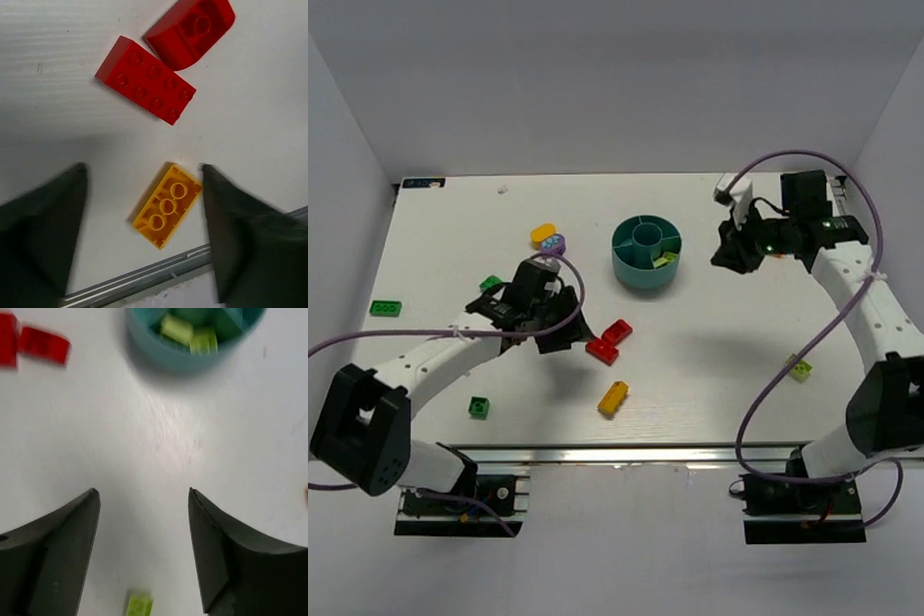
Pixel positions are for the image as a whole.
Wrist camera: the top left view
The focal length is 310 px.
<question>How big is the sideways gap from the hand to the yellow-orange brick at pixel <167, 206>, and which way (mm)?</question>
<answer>Close to 15 mm right.</answer>
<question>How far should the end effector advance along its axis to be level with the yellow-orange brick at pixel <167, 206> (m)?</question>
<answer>The yellow-orange brick at pixel <167, 206> is 0.037 m ahead.</answer>
